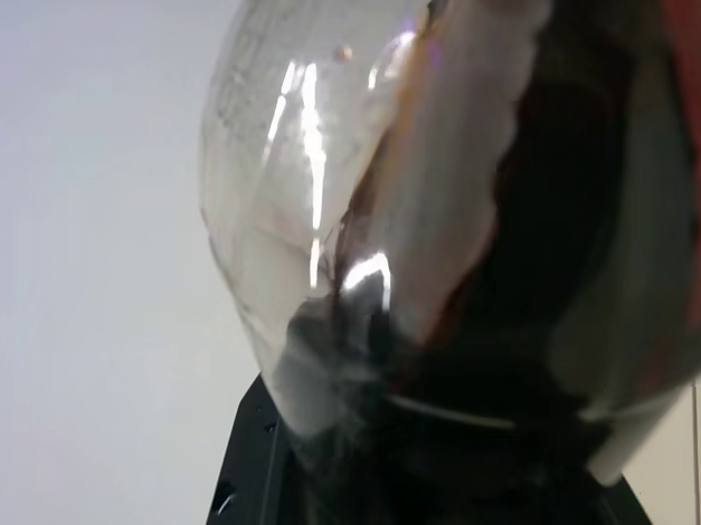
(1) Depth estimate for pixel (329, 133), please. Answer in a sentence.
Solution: Pixel (329, 133) is at a depth of 19.2 cm.
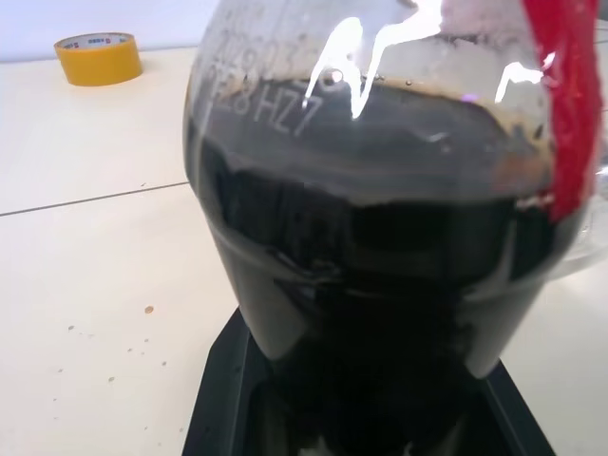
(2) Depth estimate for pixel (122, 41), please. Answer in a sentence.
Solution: Pixel (122, 41) is at a depth of 42.7 cm.
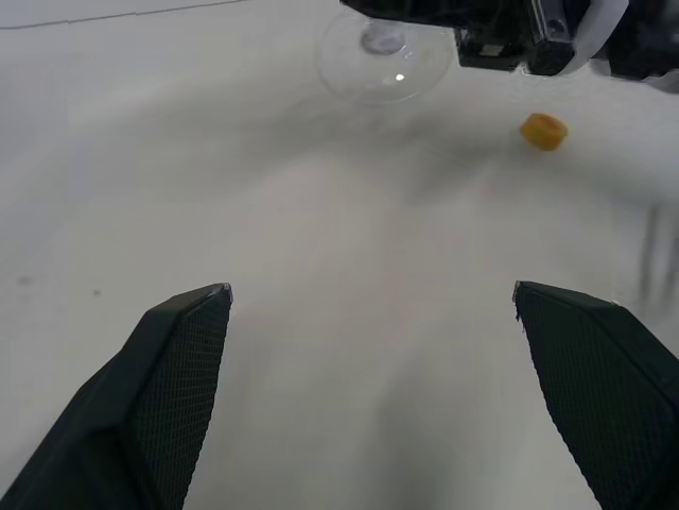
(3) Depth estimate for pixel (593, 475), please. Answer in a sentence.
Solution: Pixel (593, 475) is at a depth of 7.2 cm.
